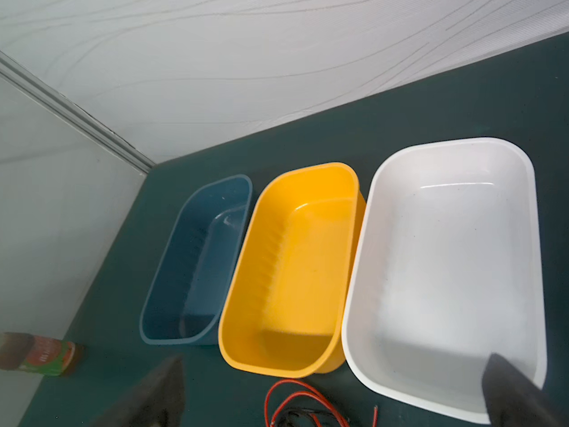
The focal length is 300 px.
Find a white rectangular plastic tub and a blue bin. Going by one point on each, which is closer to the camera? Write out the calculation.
White rectangular plastic tub: at (446, 291), depth ~ 32.6 cm
Blue bin: at (189, 289), depth ~ 51.2 cm
Comparison: 32.6 < 51.2
Answer: white rectangular plastic tub
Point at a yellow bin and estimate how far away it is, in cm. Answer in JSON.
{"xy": [281, 319], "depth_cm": 40.5}
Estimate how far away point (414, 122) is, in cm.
47.8
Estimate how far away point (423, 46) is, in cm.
49.8
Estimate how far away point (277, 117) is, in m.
0.66
